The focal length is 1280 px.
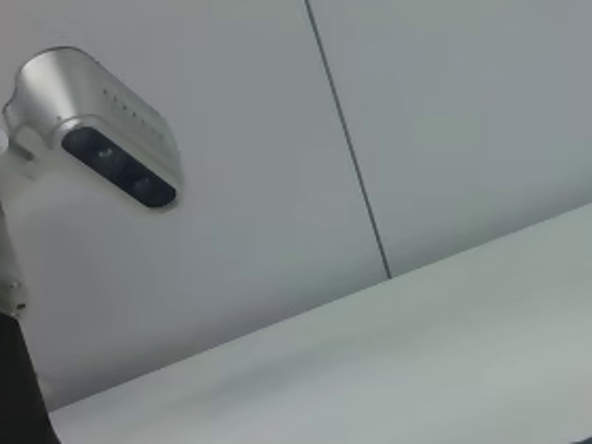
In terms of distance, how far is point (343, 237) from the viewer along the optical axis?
0.948m

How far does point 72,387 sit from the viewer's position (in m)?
0.910

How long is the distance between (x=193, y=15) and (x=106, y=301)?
0.685 ft

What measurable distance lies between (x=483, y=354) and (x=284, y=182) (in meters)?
0.251

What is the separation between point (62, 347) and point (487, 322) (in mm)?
307

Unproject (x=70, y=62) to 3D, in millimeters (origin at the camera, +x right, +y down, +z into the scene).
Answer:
(-96, -68, 554)

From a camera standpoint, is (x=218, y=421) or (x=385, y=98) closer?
(x=218, y=421)

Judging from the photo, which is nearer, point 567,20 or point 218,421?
point 218,421

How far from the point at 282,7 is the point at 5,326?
1.438 feet

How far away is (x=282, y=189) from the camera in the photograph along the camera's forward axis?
0.929 metres

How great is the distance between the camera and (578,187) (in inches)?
38.82

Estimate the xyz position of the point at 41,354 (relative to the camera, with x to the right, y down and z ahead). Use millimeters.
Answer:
(-176, 92, 899)

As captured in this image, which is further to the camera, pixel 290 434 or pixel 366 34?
pixel 366 34

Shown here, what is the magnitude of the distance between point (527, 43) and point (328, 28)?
0.507 ft

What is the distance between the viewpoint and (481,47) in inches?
37.21

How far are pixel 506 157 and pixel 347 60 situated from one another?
5.79 inches

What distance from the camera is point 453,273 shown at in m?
0.904

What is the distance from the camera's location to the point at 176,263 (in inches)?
36.12

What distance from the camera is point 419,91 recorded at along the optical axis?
3.085 ft

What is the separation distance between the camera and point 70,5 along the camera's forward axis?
0.866 m

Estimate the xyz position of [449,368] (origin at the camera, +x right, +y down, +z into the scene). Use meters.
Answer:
(0.087, 0.084, 0.727)
